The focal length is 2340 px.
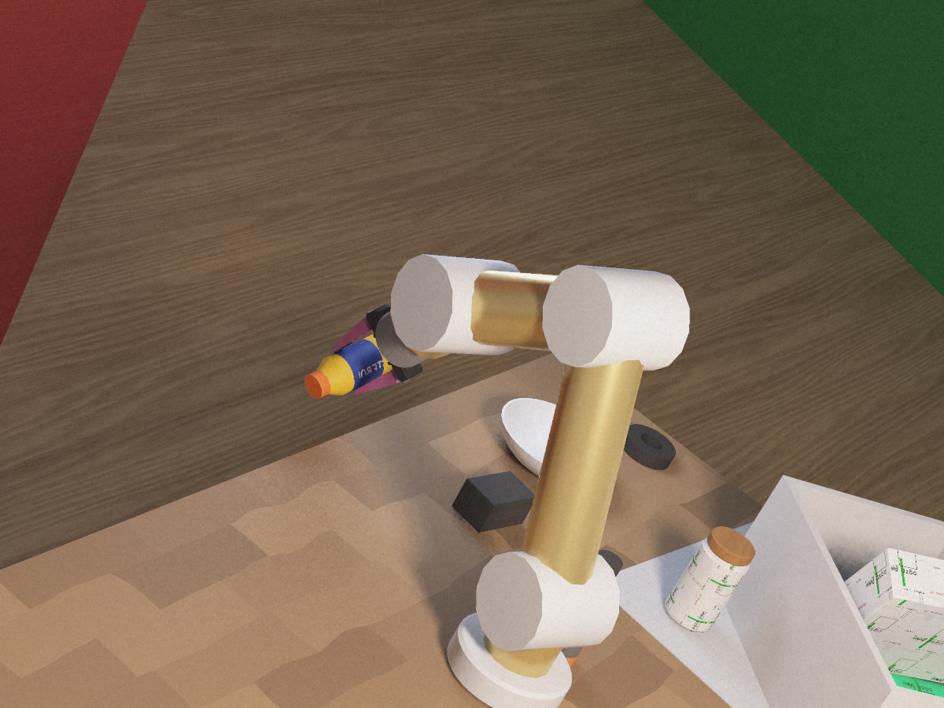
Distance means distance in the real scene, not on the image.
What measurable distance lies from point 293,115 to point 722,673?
296.0 centimetres

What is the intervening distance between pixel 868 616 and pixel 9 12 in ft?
4.138

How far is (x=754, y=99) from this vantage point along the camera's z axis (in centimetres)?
691.4

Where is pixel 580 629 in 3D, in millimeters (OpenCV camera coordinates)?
(111, 282, 2393)

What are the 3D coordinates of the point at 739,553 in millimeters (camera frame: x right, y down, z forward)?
(304, 227, 2664)

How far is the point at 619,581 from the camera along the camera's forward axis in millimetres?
2735

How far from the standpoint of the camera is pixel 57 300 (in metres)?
4.246

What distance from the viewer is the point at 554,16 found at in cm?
681.3

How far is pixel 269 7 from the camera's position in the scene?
19.287ft

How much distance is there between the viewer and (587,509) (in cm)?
236.4

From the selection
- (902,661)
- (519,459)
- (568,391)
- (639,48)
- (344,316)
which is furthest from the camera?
(639,48)

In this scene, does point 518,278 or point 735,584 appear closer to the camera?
point 518,278

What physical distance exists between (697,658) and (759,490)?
223.0 centimetres

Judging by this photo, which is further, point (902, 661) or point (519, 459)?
point (519, 459)

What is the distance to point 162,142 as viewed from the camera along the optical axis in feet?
16.316

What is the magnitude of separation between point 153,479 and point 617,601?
163.9 cm

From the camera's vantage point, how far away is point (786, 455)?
507.0cm
